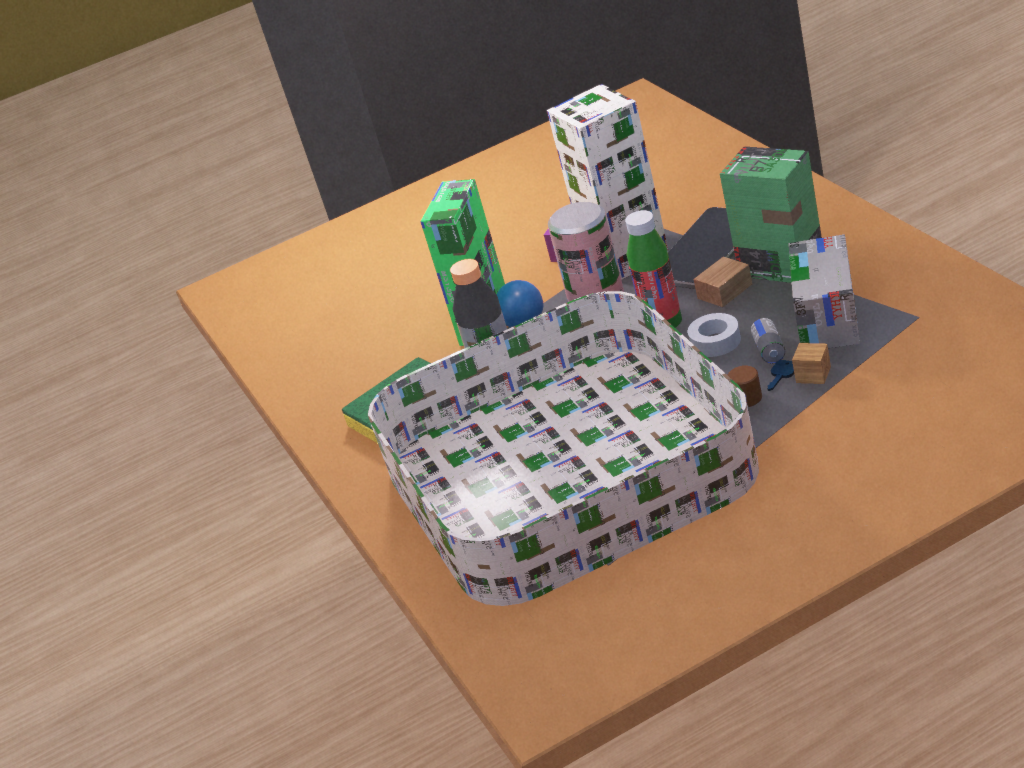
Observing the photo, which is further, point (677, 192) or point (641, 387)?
point (677, 192)

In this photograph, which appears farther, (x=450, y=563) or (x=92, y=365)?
(x=92, y=365)

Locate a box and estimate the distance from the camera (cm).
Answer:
[769, 208], 179.2 cm

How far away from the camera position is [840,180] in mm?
3336

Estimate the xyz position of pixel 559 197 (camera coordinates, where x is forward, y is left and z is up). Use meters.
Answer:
(2.134, -0.062, 0.244)

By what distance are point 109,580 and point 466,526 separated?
139.3cm

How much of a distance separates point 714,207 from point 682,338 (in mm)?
389

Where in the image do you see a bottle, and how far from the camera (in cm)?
(651, 267), 177.4 cm

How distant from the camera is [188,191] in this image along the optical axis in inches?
159.41

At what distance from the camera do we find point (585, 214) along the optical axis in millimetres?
1829

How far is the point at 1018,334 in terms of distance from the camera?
166.6 centimetres

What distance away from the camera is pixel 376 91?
266.5 cm

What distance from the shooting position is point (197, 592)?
9.028 ft

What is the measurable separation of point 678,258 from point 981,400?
17.79 inches

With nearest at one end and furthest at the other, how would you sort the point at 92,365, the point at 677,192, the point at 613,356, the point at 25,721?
the point at 613,356 → the point at 677,192 → the point at 25,721 → the point at 92,365

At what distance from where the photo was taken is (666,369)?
1.751 m

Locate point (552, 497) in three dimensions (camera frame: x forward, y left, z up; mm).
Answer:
(1628, -40, -113)

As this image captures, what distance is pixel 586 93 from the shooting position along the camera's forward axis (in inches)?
74.11

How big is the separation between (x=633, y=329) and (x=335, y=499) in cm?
37.0
